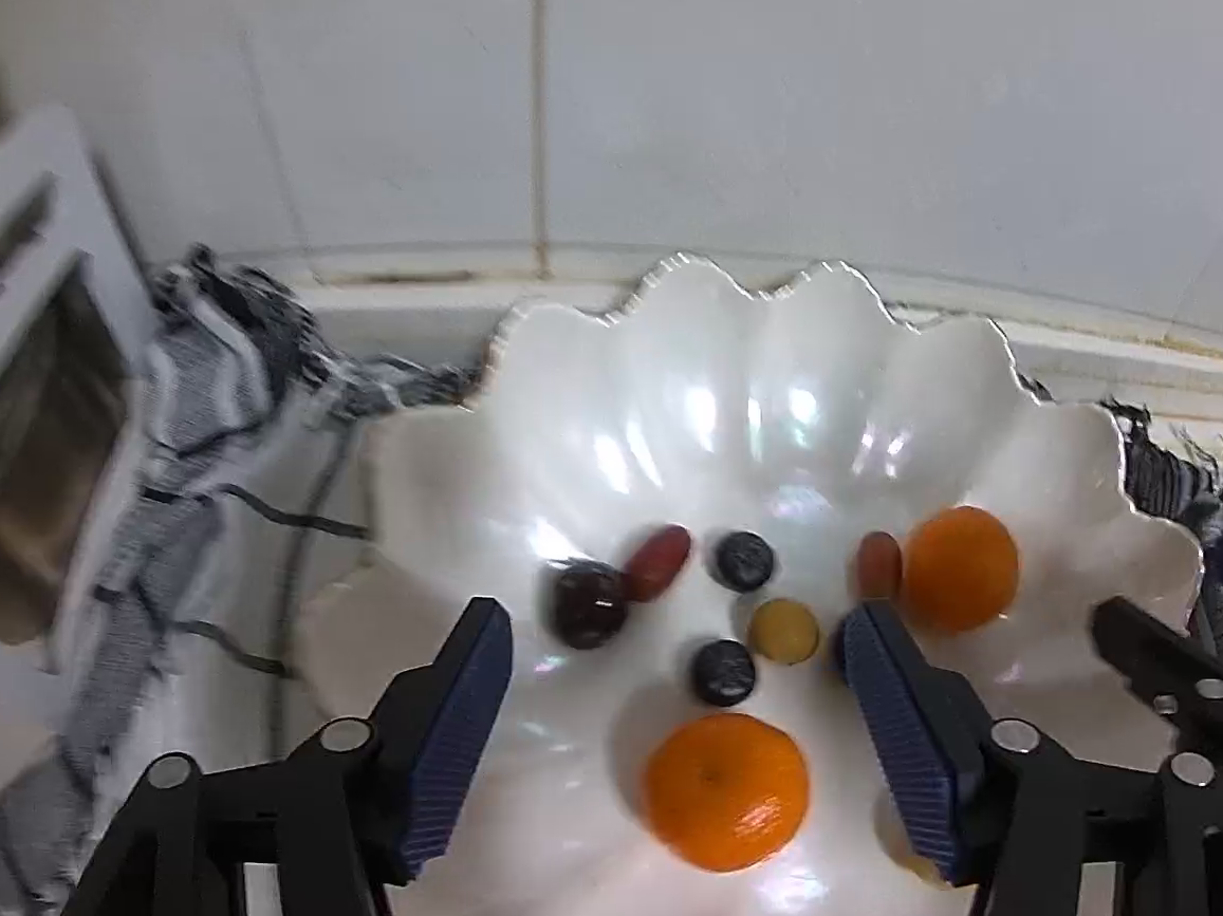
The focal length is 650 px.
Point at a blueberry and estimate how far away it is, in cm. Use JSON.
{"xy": [726, 669], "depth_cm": 19.6}
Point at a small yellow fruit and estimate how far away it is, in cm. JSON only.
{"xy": [782, 628], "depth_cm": 20.5}
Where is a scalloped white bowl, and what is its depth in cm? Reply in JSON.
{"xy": [1153, 537], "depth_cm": 19.5}
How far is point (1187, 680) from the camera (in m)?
0.103
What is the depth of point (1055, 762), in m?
0.066
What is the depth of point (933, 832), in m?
0.068
